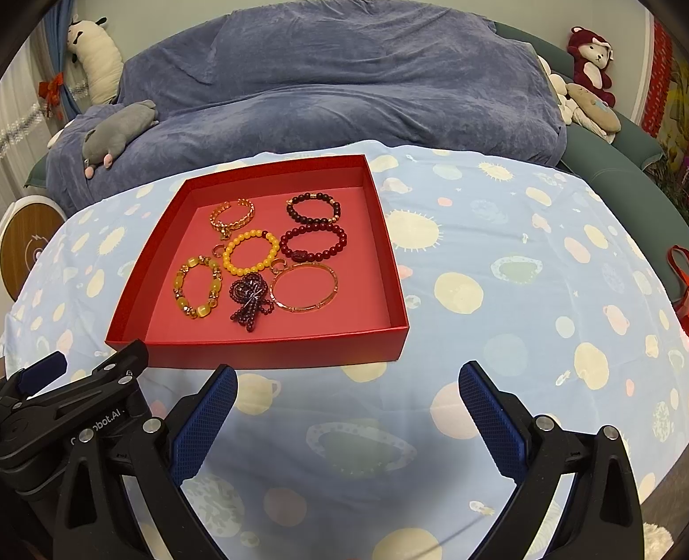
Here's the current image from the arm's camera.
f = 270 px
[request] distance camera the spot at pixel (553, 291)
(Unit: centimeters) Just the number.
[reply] 22.7
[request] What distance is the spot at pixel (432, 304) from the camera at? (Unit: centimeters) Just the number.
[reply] 22.7
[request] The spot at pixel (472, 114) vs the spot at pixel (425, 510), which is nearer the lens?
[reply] spot at pixel (425, 510)
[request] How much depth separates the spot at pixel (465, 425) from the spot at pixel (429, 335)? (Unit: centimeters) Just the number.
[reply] 4.9
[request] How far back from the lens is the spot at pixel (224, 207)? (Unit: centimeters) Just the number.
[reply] 32.8
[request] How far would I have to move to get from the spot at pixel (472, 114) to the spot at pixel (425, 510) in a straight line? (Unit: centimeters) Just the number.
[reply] 103.0
